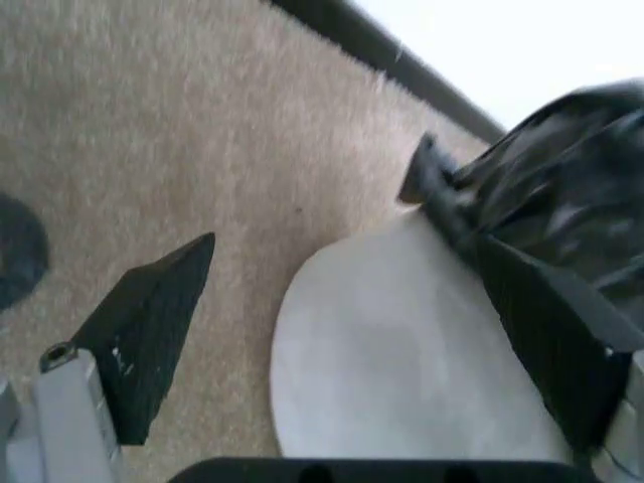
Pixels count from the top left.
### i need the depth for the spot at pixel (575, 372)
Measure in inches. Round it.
~3 in.

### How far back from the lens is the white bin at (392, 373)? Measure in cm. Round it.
~21 cm.

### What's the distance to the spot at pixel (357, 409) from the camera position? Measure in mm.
~224 mm.

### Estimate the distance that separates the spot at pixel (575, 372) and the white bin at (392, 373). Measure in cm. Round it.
~13 cm.

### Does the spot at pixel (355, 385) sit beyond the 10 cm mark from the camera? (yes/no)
Yes.

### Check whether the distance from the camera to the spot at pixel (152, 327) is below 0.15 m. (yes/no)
Yes.

